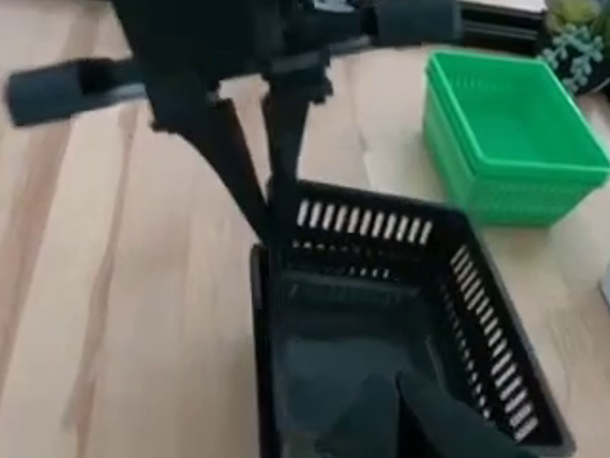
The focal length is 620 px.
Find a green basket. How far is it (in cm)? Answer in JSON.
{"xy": [527, 121], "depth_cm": 54.4}
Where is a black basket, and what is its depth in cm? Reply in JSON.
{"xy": [378, 292], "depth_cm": 38.8}
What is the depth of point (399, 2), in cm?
23.1
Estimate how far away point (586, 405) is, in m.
0.389
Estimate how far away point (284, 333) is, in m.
0.366
